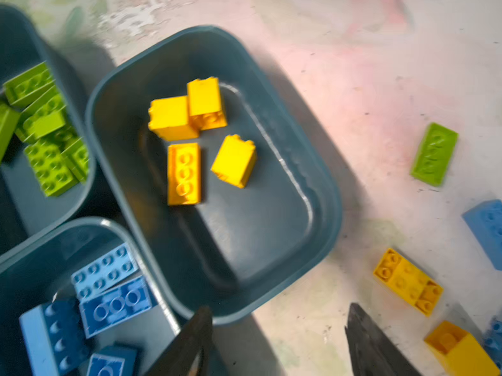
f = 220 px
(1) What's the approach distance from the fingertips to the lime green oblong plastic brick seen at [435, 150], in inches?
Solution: 7.1 in
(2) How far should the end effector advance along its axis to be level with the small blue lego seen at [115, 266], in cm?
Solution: 11.2 cm
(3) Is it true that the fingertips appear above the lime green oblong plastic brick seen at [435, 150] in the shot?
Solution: No
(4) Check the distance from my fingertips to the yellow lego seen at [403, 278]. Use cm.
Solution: 18.2 cm
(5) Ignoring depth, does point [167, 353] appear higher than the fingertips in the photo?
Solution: No
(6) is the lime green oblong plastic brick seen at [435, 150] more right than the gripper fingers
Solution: Yes
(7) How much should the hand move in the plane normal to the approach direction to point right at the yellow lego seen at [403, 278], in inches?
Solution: Right 5.2 in and down 3.2 in
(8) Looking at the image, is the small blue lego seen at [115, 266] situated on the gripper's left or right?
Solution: Left
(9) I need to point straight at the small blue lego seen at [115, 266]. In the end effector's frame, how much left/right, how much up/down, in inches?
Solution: Left 6.5 in and down 3.2 in
